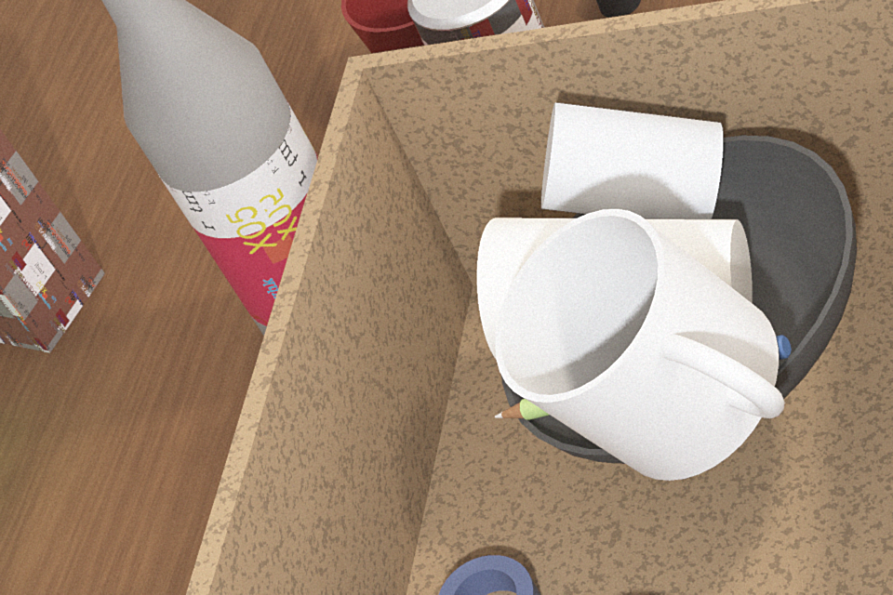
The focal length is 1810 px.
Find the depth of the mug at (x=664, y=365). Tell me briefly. 27.0 inches from the camera.
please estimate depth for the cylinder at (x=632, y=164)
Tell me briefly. About 32.3 inches.
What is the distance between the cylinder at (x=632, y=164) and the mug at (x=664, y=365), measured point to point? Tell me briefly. About 6.3 inches.
